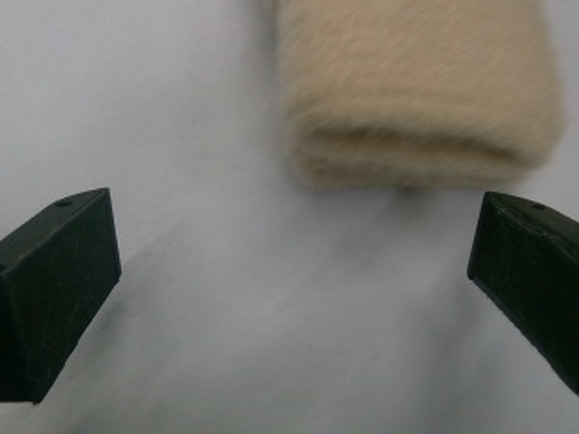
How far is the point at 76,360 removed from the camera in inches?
3.76

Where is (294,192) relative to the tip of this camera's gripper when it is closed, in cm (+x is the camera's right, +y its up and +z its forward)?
(-0.3, 1.0, 0.9)

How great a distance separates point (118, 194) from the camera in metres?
0.114

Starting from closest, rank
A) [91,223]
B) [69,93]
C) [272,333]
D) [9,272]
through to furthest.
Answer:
[9,272] → [91,223] → [272,333] → [69,93]

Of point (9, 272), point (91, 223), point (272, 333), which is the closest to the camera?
point (9, 272)

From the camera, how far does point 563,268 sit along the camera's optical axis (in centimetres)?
6.7

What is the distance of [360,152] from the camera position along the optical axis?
8.8cm

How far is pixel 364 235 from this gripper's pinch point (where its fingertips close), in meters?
0.019

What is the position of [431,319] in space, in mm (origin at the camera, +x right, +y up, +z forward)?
(39, -28, 110)

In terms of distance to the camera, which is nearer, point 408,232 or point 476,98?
point 476,98

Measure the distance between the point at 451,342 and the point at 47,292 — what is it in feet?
0.322

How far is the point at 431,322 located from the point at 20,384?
96 millimetres

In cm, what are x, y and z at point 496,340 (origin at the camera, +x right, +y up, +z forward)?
(5.7, -3.4, 11.0)

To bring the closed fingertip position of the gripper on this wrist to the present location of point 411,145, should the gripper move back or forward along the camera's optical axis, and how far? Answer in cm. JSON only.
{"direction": "back", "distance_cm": 2.5}

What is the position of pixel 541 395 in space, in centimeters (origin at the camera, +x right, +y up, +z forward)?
(6.6, -4.7, 10.6)

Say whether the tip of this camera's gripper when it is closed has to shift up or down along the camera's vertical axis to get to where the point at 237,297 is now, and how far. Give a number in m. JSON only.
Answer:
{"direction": "down", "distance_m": 0.020}

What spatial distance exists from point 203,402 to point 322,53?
0.280 feet

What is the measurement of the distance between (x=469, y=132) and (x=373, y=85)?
0.023 m

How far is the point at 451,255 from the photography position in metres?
0.119

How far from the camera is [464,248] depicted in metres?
0.121

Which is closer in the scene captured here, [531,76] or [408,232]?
[531,76]

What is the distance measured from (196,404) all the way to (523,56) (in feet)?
0.363

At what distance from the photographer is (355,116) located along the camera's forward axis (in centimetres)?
7.9

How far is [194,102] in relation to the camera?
5.11 inches

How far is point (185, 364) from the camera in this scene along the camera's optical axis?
0.098m

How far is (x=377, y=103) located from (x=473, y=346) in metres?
0.073

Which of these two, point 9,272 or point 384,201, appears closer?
point 9,272
